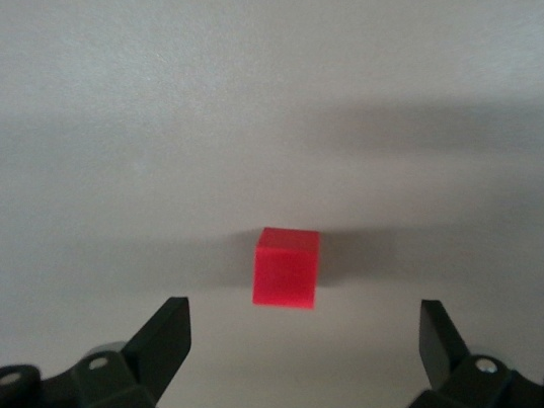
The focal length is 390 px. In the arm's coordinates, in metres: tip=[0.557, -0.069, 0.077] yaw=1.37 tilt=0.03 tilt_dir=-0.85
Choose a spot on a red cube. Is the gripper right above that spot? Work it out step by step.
Red cube: at (286, 269)
Going straight down, the gripper lands at: (308, 290)
Gap right in the picture: about -0.010 m
Gap up in the picture: about 0.011 m
Picture right, in the arm's axes = (cos(yaw), sin(yaw)) = (cos(1.37), sin(1.37)) = (0.199, 0.980)
Picture up, in the arm's axes = (-sin(yaw), cos(yaw)) = (-0.980, 0.199)
Move = gap right * picture right + gap up * picture up = -0.010 * (0.199, 0.980) + 0.011 * (-0.980, 0.199) = (-0.013, -0.008) m
Goal = tip + move = (0.557, -0.069) + (-0.013, -0.008) = (0.544, -0.077) m
Length of the move = sqrt((-0.013)^2 + (-0.008)^2) = 0.015 m
Lined up (within 0.02 m)? 0.015 < 0.02, so yes
